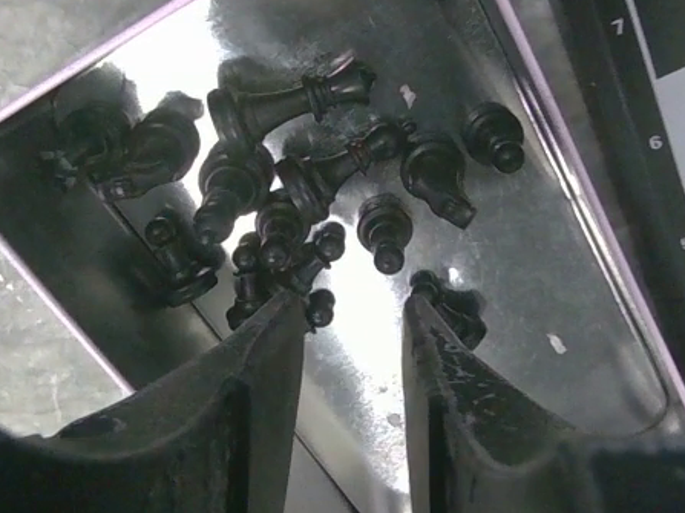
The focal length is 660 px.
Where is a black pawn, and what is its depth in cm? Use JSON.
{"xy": [382, 215], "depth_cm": 18.5}
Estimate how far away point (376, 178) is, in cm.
18.6
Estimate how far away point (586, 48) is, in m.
0.16
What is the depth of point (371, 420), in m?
0.22
